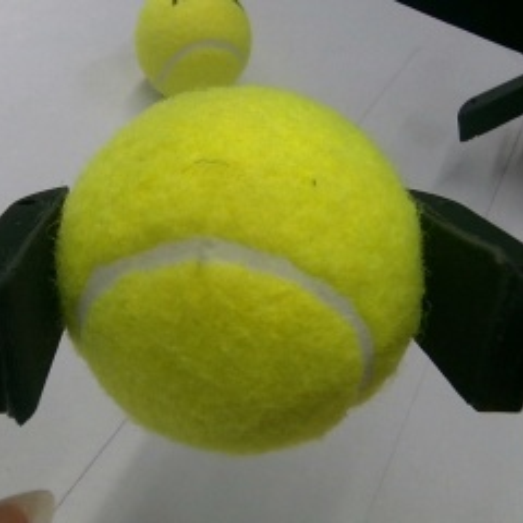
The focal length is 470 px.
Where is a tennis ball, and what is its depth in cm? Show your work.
Location: (192, 31)
Opposite edges: (138, 47), (249, 47)
Size in pixels = 249 - 138 = 111 px
Actual size ≈ 6.1 cm
Distance from the camera = focal length · actual size / size in pixels = 470 · 6.1 / 111 = 25.8 cm
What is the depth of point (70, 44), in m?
0.310
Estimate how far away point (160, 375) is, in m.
0.077
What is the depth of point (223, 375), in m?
0.074
